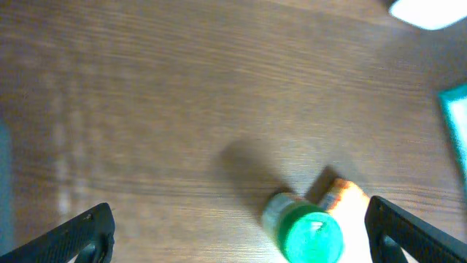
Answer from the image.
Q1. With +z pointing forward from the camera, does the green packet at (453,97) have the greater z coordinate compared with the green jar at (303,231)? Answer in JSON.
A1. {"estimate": "yes"}

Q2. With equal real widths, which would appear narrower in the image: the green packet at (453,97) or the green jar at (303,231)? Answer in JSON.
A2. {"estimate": "the green packet"}

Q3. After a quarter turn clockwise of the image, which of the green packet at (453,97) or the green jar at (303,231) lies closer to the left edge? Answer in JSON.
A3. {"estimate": "the green jar"}

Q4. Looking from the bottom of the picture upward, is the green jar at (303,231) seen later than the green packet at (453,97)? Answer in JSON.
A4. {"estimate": "no"}

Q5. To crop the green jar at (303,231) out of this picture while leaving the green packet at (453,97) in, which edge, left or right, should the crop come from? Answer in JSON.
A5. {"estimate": "left"}

